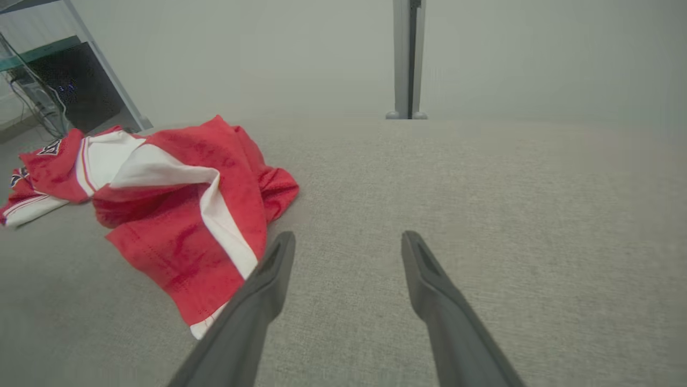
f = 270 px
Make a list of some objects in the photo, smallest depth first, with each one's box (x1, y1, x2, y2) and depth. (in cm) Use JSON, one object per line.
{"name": "red and white jersey", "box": [93, 116, 298, 339], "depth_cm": 21.9}
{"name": "red and white jersey", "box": [0, 126, 144, 226], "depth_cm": 38.7}

